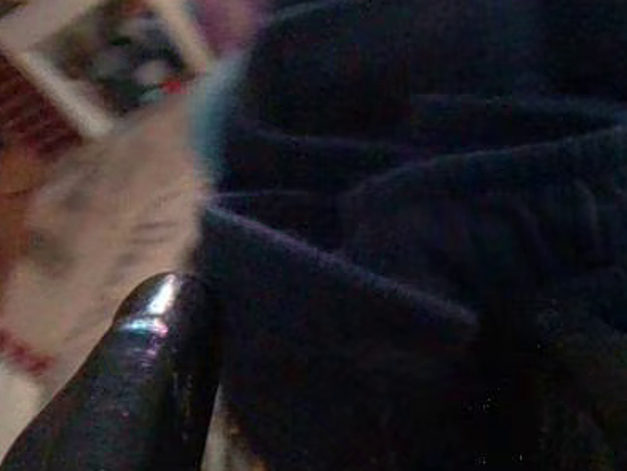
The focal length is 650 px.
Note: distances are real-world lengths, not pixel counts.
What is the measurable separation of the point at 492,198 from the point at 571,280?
1.6 centimetres

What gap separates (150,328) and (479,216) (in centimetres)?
4.9

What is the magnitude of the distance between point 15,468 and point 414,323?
0.161ft

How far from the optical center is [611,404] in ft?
0.215

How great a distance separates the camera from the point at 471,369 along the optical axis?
0.086 meters

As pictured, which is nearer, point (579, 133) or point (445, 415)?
point (445, 415)

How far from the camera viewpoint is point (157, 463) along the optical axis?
62 millimetres

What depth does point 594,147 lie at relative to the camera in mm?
97

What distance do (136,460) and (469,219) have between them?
0.190 feet

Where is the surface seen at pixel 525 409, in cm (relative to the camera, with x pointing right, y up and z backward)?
(2.7, -2.2, -8.0)

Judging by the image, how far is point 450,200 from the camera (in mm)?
95

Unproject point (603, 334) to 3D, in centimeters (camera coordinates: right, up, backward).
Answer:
(3.4, -1.2, -7.6)

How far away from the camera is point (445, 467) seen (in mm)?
91

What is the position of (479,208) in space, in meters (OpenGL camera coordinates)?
(0.024, 0.004, -0.095)

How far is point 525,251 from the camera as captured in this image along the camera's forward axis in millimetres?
94

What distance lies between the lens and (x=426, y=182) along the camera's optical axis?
0.313 feet

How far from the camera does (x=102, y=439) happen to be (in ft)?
0.195

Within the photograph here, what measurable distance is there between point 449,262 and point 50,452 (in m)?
0.058

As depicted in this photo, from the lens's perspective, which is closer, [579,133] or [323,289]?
[323,289]
